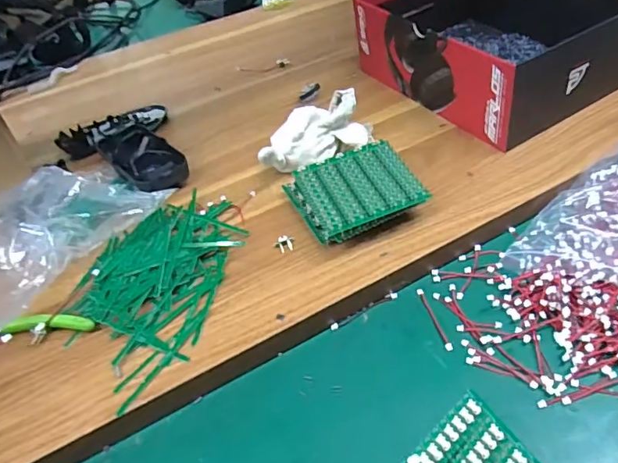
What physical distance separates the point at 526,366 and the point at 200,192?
0.315 metres

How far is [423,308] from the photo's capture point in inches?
15.16

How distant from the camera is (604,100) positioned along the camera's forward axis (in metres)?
0.479

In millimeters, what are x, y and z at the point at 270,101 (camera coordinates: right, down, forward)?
(-43, -150, 594)

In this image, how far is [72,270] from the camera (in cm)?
45.1

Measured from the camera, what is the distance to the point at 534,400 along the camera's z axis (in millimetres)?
320

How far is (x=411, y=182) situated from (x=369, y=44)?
24.7 cm

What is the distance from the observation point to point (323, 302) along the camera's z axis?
0.379 metres

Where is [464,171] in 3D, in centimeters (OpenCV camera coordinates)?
(14.3, -5.5, 45.6)

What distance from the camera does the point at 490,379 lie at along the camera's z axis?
0.336 m

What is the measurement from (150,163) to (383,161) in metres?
0.223

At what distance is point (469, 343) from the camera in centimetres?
35.7

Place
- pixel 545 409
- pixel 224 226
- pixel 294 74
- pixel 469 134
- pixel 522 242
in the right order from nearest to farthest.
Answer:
pixel 545 409 < pixel 522 242 < pixel 224 226 < pixel 469 134 < pixel 294 74

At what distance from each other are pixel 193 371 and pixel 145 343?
0.140ft

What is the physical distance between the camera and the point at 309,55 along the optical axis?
2.191 ft

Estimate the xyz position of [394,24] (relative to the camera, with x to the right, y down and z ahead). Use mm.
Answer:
(88, -211, 514)

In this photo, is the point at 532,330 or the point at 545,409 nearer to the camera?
the point at 545,409

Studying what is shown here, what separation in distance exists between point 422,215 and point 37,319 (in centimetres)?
30.3

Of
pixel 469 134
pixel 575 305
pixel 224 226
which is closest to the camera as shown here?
pixel 575 305

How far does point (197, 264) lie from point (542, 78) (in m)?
0.340

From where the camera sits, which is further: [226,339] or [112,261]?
[112,261]

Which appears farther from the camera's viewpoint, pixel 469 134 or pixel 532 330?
pixel 469 134

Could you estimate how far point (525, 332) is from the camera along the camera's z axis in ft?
1.156
